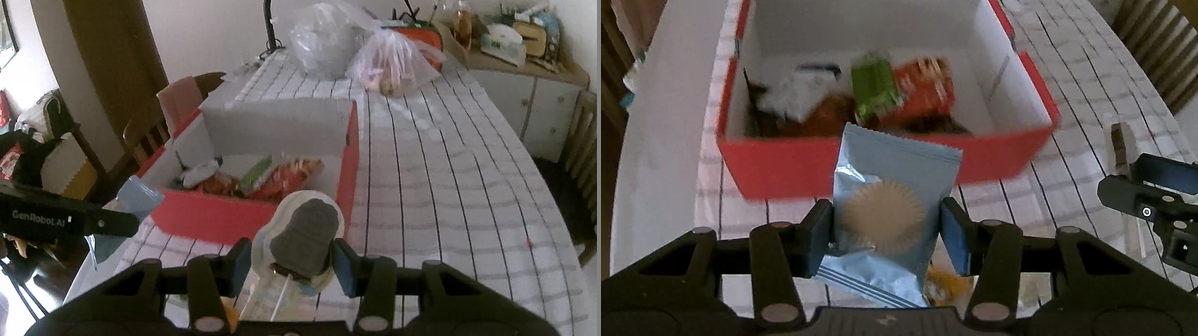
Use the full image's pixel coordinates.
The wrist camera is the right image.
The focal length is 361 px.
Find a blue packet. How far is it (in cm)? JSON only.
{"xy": [890, 209], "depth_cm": 14.4}
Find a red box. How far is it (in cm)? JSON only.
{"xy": [798, 169], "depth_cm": 27.8}
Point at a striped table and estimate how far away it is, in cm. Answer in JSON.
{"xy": [1059, 70], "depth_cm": 48.8}
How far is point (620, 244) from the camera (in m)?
0.276
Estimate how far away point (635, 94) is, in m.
0.391
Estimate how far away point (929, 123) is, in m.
0.367
